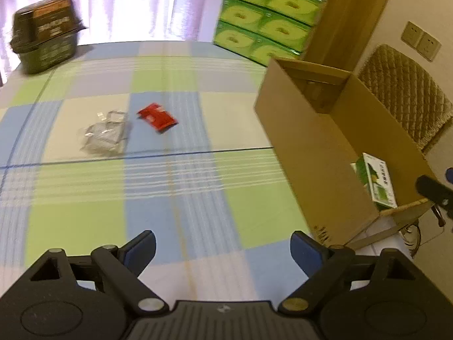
**Looking at the red packet, how wide is it in cm?**
approx. 3.9 cm

**What's the depth of the cardboard box in this frame in cm?**
approx. 31.5 cm

**What's the range from the camera to the red packet in cm?**
approx. 40.7 cm

